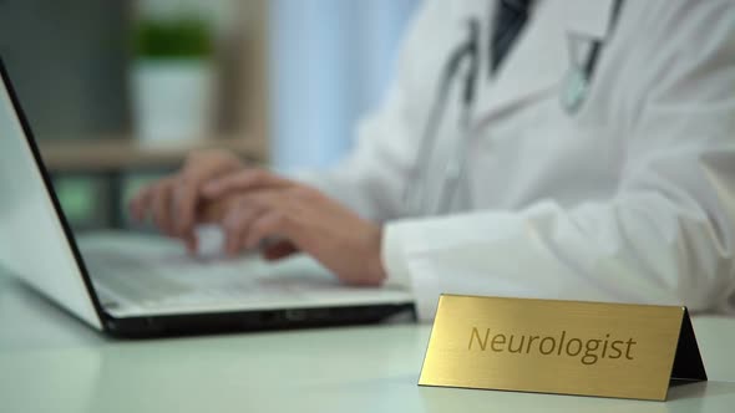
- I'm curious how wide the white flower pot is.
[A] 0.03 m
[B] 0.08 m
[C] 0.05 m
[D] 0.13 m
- D
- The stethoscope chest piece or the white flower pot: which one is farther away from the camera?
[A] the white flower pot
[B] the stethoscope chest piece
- A
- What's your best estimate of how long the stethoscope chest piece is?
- 0.04 m.
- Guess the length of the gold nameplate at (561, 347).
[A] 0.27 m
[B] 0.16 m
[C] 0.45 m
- B
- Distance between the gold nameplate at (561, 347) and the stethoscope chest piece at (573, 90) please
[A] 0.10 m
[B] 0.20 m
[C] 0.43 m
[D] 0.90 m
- C
